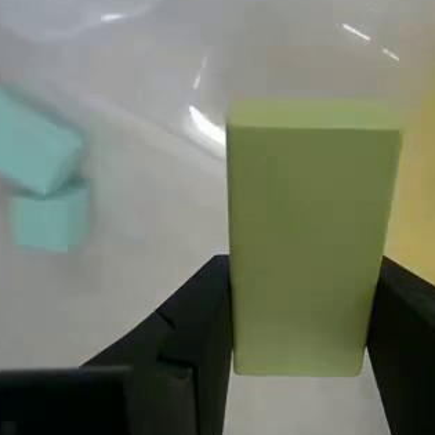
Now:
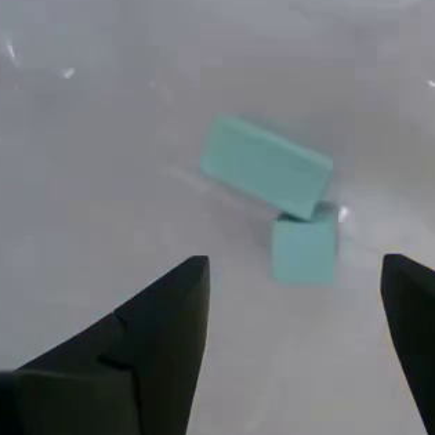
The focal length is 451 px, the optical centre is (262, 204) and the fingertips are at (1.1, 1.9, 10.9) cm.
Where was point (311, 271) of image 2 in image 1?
[52, 239]
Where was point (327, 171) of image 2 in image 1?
[71, 151]
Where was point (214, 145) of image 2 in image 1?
out of view
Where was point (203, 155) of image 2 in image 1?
out of view
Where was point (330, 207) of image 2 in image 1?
[82, 179]
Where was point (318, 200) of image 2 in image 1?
[61, 174]
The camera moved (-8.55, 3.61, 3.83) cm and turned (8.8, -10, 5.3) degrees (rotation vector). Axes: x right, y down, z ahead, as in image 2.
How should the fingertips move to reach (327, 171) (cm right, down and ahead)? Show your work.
In image 1: (71, 151)
Lens distortion: small
With the camera's turn undone = (71, 151) rotated by (-8.8, 10, -5.3) degrees = (158, 235)
Parallax in x = 158 − 327 = -169 px
Pixels from centre = 158 − 262 = -104 px
Depth = (focal length × move right − pixels from centre × move ahead) / parallax = (451 × (-8.55) − (-104) × 3.83) / (-169) = (-3856.05 − (-398.32)) / (-169) = -3457.73 / (-169) = 20.5 cm
Right of the camera = (x − centre x) × depth / focal length = (327 − 262) × 20.5 / 451 = 3.0 cm
Down from the camera = (y − centre y) × depth / focal length = (171 − 204) × 20.5 / 451 = -1.5 cm
Offset = (right, down, depth) − fingertips = (3.0, -1.5, 20.5) − (1.1, 1.9, 10.9) = (1.9, -3.4, 9.6) cm
Is that point where the fingertips would close? no
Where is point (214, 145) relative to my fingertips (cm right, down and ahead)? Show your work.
In image 1: out of view, so can't triangulate
Depth ≈ 22.0 cm
Right of the camera = (x − centre x) × depth / focal length = (214 − 262) × 22.0 / 451 = -2.3 cm
Down from the camera = (y − centre y) × depth / focal length = (145 − 204) × 22.0 / 451 = -2.9 cm
Offset = (right, down, depth) − fingertips = (-2.3, -2.9, 22.0) − (1.1, 1.9, 10.9) = (-3.4, -4.8, 11.1) cm
Is that point where the fingertips would close? no
